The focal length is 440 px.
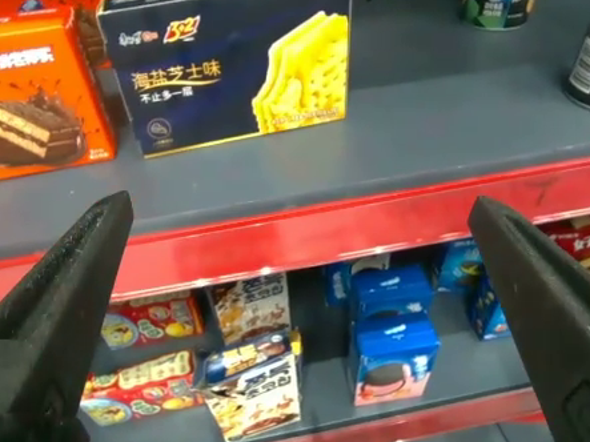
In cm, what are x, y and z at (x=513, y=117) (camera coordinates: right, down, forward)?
(16.7, -7.9, 35.0)

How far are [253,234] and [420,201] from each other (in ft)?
0.369

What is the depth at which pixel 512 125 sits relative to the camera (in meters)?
0.342

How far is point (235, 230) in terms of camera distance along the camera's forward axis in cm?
27.8

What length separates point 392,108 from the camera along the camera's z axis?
366 mm

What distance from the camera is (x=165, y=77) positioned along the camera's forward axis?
11.33 inches

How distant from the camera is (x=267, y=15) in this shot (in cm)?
28.3

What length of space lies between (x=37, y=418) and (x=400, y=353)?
508 mm

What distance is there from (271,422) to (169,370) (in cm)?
14.7

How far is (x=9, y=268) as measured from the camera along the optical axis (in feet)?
0.851

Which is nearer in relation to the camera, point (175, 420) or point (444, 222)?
point (444, 222)

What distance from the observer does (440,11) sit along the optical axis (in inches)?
20.02

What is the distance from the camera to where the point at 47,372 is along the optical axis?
72mm

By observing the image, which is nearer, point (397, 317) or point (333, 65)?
point (333, 65)

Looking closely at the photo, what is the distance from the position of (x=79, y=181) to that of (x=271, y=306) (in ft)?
1.192

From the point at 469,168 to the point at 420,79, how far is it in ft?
0.422

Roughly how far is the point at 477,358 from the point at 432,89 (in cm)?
43.4

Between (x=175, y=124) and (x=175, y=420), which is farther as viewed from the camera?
(x=175, y=420)

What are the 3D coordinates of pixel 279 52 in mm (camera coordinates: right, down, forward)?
(-11, -115, 302)

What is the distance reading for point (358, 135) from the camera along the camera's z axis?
340 mm

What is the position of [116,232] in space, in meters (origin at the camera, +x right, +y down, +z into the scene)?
(-0.046, 0.003, 0.110)
